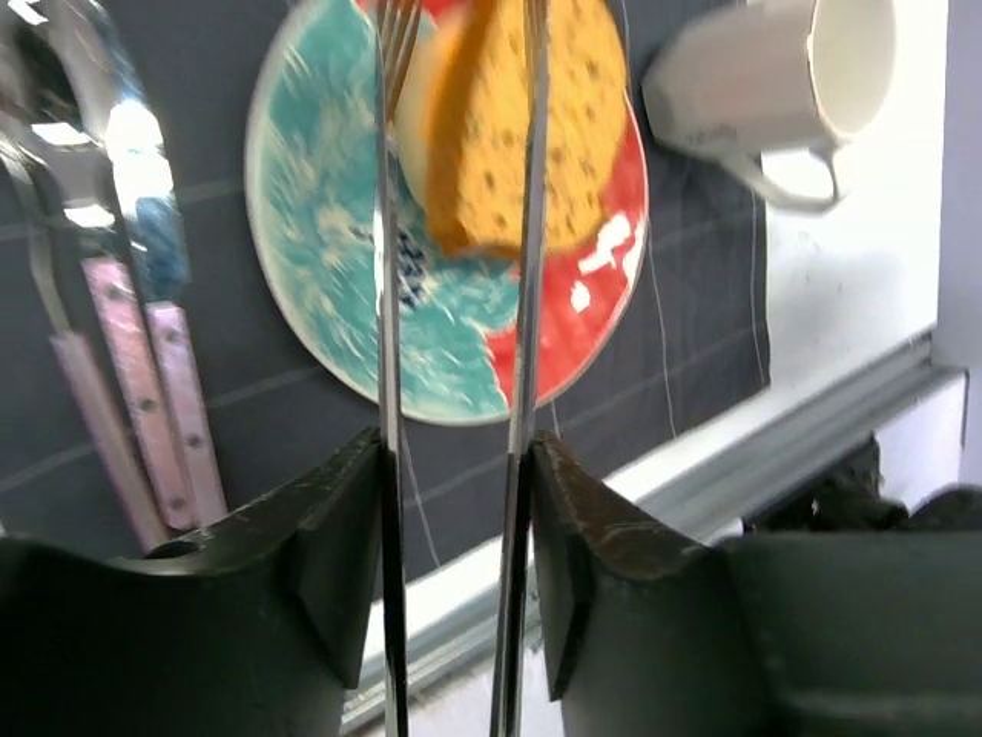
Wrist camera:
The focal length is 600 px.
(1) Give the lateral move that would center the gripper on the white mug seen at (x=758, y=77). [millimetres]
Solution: 139 right
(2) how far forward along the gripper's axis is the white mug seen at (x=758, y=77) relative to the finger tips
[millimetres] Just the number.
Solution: 214
